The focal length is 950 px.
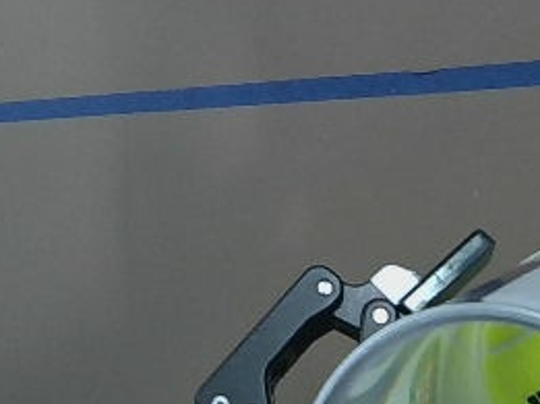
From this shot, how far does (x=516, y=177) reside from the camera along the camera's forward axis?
0.38 meters

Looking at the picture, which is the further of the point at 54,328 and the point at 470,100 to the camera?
the point at 54,328

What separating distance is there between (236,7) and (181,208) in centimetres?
9.4

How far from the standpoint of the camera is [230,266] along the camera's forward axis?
1.401ft

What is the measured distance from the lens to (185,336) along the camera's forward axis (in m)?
0.44

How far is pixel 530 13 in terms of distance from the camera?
0.37 meters

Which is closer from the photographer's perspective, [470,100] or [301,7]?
[470,100]

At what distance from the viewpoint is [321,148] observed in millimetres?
408

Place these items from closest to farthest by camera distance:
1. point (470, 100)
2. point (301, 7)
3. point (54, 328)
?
point (470, 100) < point (301, 7) < point (54, 328)

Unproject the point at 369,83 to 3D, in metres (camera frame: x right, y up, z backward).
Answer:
(0.042, 0.050, -0.399)

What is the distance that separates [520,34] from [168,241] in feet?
0.59

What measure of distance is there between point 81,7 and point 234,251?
141mm

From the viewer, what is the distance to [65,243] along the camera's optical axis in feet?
1.51

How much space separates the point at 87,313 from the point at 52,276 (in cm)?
2.6

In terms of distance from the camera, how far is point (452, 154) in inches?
15.20

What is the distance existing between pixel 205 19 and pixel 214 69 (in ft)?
0.08

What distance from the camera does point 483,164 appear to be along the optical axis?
381mm

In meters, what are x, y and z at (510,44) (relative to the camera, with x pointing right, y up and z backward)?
(0.095, 0.062, -0.375)

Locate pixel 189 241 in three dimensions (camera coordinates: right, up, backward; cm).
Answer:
(-3.6, -1.7, -43.5)

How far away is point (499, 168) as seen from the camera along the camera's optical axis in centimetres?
37.8

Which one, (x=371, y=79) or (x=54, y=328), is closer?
(x=371, y=79)

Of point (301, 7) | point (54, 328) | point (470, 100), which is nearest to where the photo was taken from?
point (470, 100)

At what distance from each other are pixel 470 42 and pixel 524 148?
0.156ft
